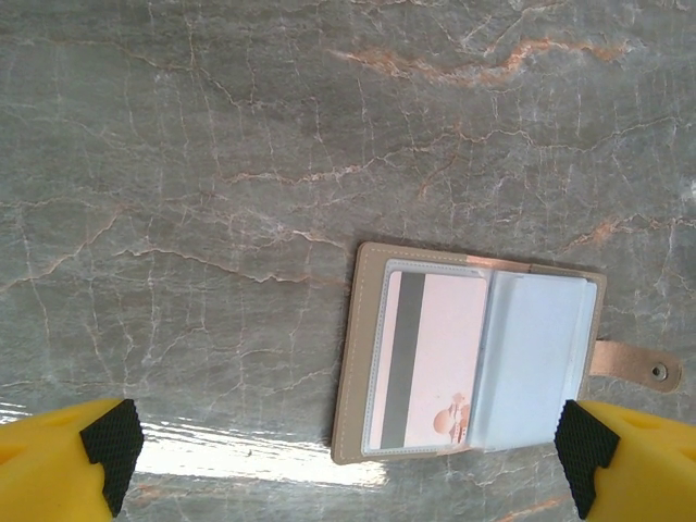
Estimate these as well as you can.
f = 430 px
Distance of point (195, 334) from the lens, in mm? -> 176
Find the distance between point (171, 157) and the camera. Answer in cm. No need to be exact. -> 17
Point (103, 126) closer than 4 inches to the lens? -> No
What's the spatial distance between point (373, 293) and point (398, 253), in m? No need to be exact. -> 0.02
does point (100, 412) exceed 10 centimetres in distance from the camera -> No
